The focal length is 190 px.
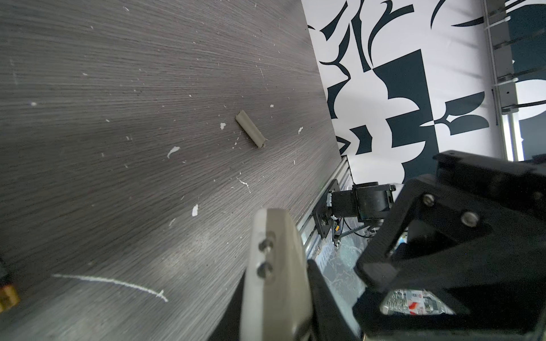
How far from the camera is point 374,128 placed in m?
0.687

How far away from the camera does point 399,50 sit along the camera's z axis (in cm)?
59.5

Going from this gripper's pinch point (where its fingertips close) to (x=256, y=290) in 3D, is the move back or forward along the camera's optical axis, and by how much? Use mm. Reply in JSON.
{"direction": "back", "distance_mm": 39}

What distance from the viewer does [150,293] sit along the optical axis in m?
0.154

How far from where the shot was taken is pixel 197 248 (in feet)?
0.633

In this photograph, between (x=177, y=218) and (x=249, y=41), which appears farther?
(x=249, y=41)

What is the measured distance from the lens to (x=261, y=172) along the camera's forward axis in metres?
0.301

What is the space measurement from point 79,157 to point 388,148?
0.761 meters

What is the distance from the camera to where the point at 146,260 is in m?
0.156

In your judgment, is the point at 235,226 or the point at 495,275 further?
the point at 235,226

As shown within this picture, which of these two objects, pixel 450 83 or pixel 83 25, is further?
pixel 450 83

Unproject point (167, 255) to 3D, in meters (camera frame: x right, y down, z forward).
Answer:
(-0.100, 0.077, 0.169)

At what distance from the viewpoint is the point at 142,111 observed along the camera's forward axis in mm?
172

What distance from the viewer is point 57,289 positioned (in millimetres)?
116

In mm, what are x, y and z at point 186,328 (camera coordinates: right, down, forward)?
(-84, 140, 172)

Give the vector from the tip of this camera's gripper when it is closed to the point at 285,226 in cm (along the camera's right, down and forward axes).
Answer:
(0.3, -2.9, -2.3)

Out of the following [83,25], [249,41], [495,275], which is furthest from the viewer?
[249,41]

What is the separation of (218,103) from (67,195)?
165 millimetres

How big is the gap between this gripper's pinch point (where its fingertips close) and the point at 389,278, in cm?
5.2

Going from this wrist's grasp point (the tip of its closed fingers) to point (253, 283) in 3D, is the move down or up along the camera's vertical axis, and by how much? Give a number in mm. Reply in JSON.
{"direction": "up", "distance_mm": 17}

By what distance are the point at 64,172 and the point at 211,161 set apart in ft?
0.382

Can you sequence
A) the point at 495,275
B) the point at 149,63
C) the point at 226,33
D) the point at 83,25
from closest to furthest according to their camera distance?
the point at 495,275 → the point at 83,25 → the point at 149,63 → the point at 226,33

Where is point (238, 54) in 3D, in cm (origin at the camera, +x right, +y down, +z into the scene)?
(-6.5, -16.0, 30.2)

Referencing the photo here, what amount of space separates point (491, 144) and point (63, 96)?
87.3 cm

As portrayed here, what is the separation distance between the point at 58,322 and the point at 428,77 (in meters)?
0.816

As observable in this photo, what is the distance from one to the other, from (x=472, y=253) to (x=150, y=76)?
0.849ft

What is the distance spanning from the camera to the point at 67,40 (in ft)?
0.452
